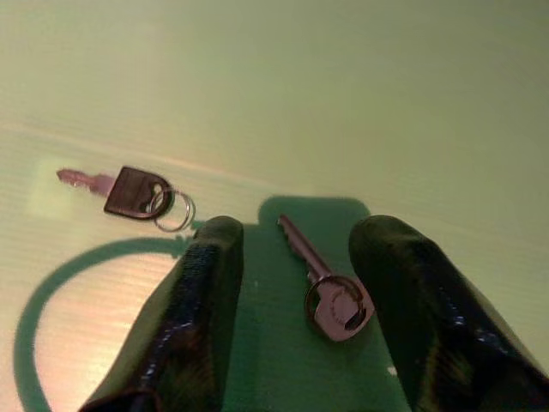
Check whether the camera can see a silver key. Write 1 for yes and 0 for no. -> 1
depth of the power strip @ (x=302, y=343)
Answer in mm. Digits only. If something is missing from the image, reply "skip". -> skip
